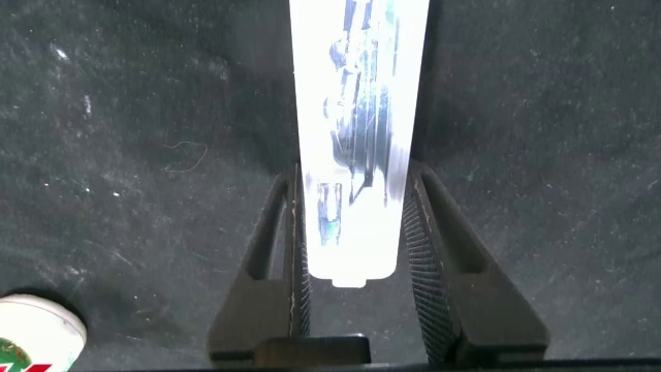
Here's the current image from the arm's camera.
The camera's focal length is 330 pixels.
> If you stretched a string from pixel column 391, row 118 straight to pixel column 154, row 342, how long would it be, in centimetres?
The distance is about 17.6 cm.
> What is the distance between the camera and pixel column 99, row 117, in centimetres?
About 11.2 cm.
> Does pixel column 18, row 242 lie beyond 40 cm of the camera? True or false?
False
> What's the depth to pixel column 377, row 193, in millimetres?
About 107 mm.
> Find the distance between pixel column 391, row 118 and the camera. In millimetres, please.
It's 96 mm away.
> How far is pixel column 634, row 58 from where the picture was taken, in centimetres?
Around 9.4 cm.
